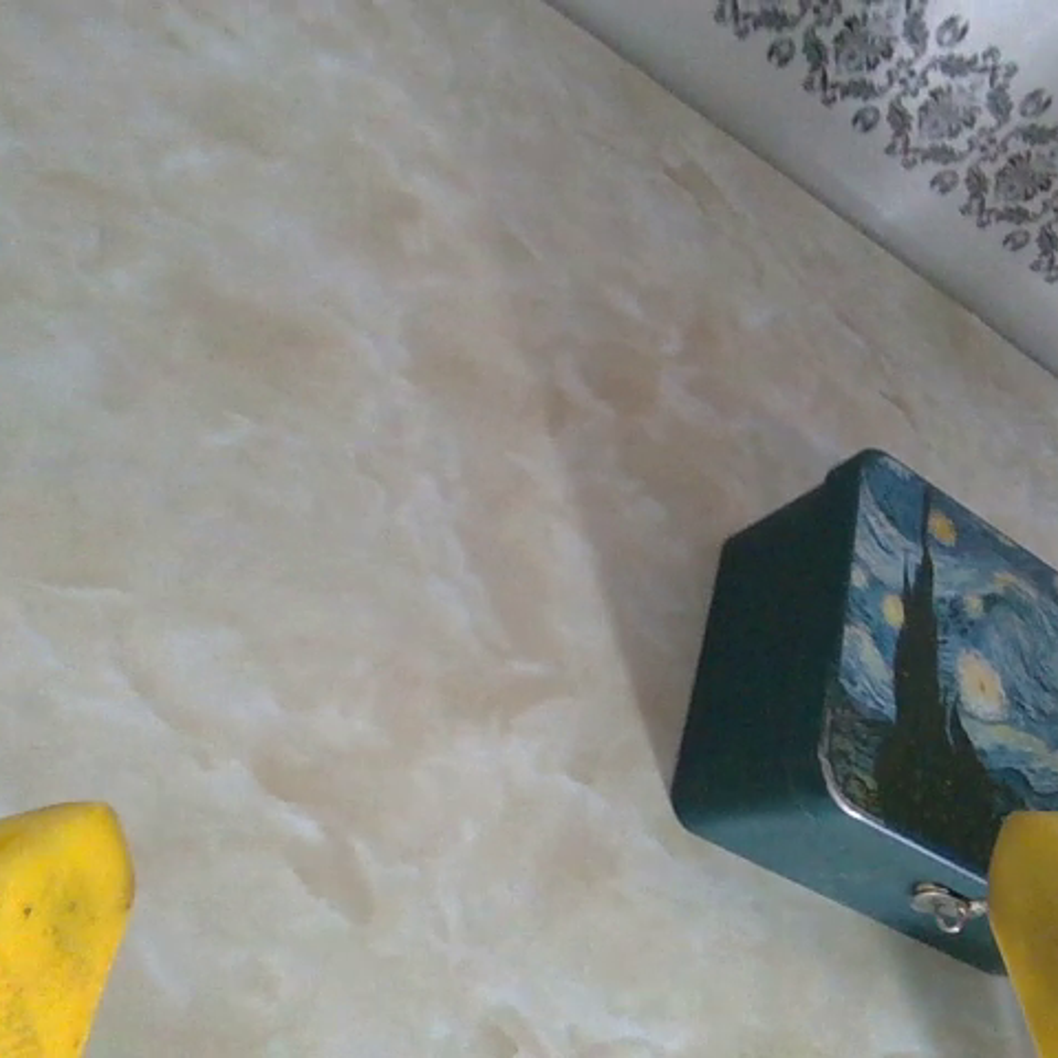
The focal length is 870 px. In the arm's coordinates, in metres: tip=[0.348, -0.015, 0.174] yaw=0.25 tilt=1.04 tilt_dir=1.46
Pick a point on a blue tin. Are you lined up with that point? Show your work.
Blue tin: pixel (942, 739)
Where the gripper would land if lowered straight down: (234, 926)
Error right in the picture ≈ 0.181 m
Error up in the picture ≈ 0.054 m
Picture right, in the arm's axes = (cos(yaw), sin(yaw)) = (cos(0.25), sin(0.25)) = (0.969, 0.247)
Picture up, in the arm's axes = (-sin(yaw), cos(yaw)) = (-0.247, 0.969)
Move = error right · picture right + error up · picture up = 0.181 · (0.969, 0.247) + 0.054 · (-0.247, 0.969) = (0.162, 0.097) m
Target = tip + move = (0.348, -0.015) + (0.162, 0.097) = (0.510, 0.082) m
Length of the move = √(0.162² + 0.097²) = 0.189 m
Lined up (within 0.02 m)? 0.189 ≥ 0.02, so no
